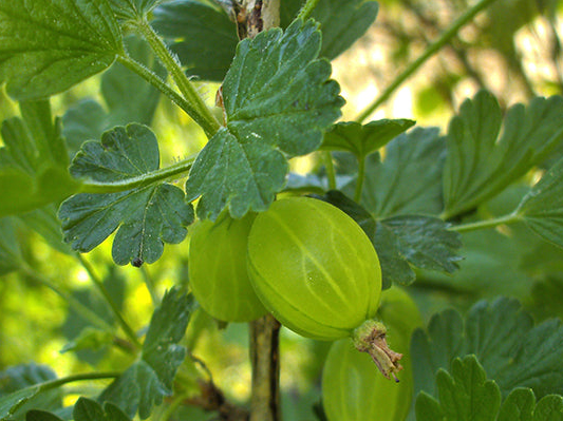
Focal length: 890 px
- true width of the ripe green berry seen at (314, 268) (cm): 1.7
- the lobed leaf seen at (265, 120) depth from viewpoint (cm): 12.0
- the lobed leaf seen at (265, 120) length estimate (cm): 2.9
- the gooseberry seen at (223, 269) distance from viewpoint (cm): 13.4
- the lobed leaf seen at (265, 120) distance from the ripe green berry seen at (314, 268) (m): 0.021
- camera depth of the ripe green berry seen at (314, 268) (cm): 12.1
